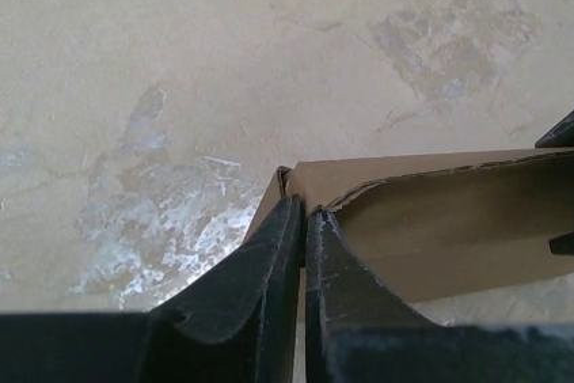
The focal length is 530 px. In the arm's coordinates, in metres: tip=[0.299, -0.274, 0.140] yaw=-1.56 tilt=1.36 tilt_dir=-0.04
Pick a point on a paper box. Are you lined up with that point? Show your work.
Paper box: at (448, 224)
Where the gripper would land if it went straight down: (248, 303)
Offset right in the picture: about 0.046 m
Offset up in the picture: about 0.002 m
Picture right, in the arm's axes = (cos(yaw), sin(yaw)) = (cos(-1.56), sin(-1.56)) = (0.011, -1.000)
Picture up, in the arm's axes = (-sin(yaw), cos(yaw)) = (1.000, 0.011)
Move = offset right * picture right + offset up * picture up = 0.046 * (0.011, -1.000) + 0.002 * (1.000, 0.011) = (0.003, -0.046) m
New position = tip + move = (0.299, -0.274) + (0.003, -0.046) = (0.302, -0.320) m
Length of the move = sqrt(0.003^2 + (-0.046)^2) = 0.046 m
Lined up (within 0.02 m)? 0.046 >= 0.02, so no
